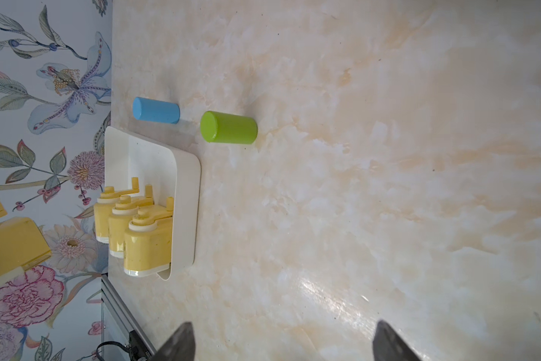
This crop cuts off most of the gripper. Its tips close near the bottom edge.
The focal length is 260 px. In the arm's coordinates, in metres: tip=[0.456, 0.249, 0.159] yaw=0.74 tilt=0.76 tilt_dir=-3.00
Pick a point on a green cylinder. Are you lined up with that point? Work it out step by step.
Green cylinder: pixel (229, 129)
Going straight down, the gripper lands at: (394, 252)
Offset right in the picture ≈ -0.154 m
Offset up in the picture ≈ 0.103 m
Picture right, in the arm's axes = (cos(yaw), sin(yaw)) = (cos(0.74), sin(0.74)) = (0.738, 0.674)
Picture up, in the arm's axes = (-sin(yaw), cos(yaw)) = (-0.674, 0.738)
Move = offset right × picture right + offset up × picture up = -0.154 × (0.738, 0.674) + 0.103 × (-0.674, 0.738) = (-0.183, -0.028) m
Target = tip + move = (0.456, 0.249) + (-0.183, -0.028) = (0.273, 0.221) m
Distance to move = √((-0.183)² + (-0.028)²) = 0.185 m
Lined up (within 0.02 m)? 0.185 ≥ 0.02, so no
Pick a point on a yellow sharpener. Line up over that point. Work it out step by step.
Yellow sharpener: pixel (11, 243)
Going straight down, the gripper lands at: (394, 252)
Offset right in the picture ≈ -0.392 m
Offset up in the picture ≈ -0.020 m (as if seen from straight overhead; perspective puts the point's pixel above the landing spot)
Picture right, in the arm's axes = (cos(yaw), sin(yaw)) = (cos(0.74), sin(0.74)) = (0.738, 0.674)
Picture up, in the arm's axes = (-sin(yaw), cos(yaw)) = (-0.674, 0.738)
Move = offset right × picture right + offset up × picture up = -0.392 × (0.738, 0.674) + (-0.020) × (-0.674, 0.738) = (-0.276, -0.279) m
Target = tip + move = (0.456, 0.249) + (-0.276, -0.279) = (0.180, -0.030) m
Distance to move = √((-0.276)² + (-0.279)²) = 0.392 m
Lined up already (within 0.02 m)? 0.392 ≥ 0.02, so no
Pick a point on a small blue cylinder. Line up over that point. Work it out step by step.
Small blue cylinder: pixel (151, 109)
Going straight down, the gripper lands at: (394, 252)
Offset right in the picture ≈ -0.317 m
Offset up in the picture ≈ 0.143 m
Picture right, in the arm's axes = (cos(yaw), sin(yaw)) = (cos(0.74), sin(0.74)) = (0.738, 0.674)
Picture up, in the arm's axes = (-sin(yaw), cos(yaw)) = (-0.674, 0.738)
Move = offset right × picture right + offset up × picture up = -0.317 × (0.738, 0.674) + 0.143 × (-0.674, 0.738) = (-0.330, -0.108) m
Target = tip + move = (0.456, 0.249) + (-0.330, -0.108) = (0.126, 0.141) m
Distance to move = √((-0.330)² + (-0.108)²) = 0.347 m
Lined up already (within 0.02 m)? 0.347 ≥ 0.02, so no
